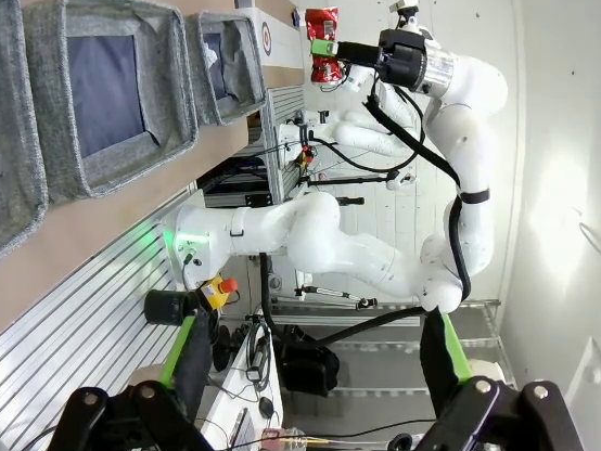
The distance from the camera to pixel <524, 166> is 321.3 centimetres.
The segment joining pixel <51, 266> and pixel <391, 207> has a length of 356.2 centimetres.
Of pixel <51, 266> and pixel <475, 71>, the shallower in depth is pixel <51, 266>.
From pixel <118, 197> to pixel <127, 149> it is 7.2 centimetres.
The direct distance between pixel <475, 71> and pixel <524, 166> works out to 320.4 centimetres.
